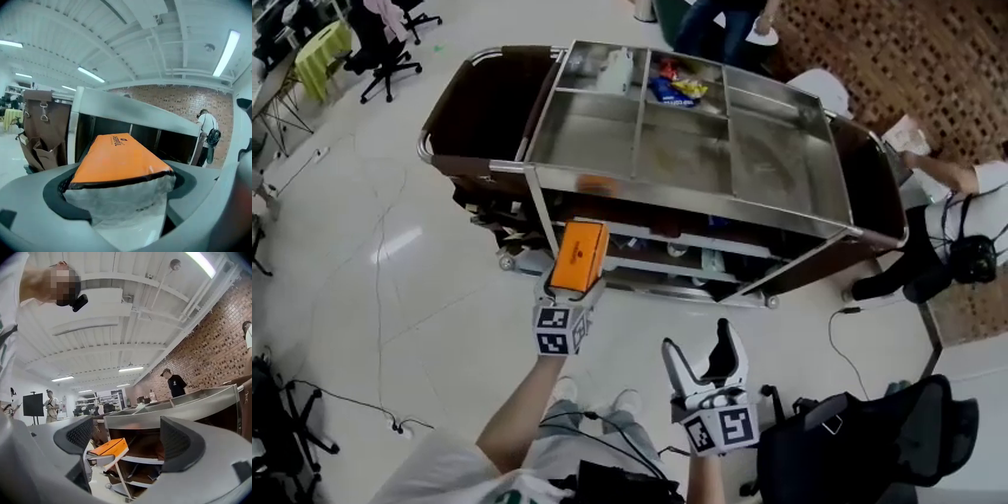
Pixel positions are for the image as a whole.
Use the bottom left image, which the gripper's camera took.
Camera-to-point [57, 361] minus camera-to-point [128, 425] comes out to 6.2 ft.
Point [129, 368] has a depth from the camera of 10.8 ft.
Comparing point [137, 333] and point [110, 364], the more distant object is point [110, 364].
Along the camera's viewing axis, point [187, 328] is 4.9 ft out.
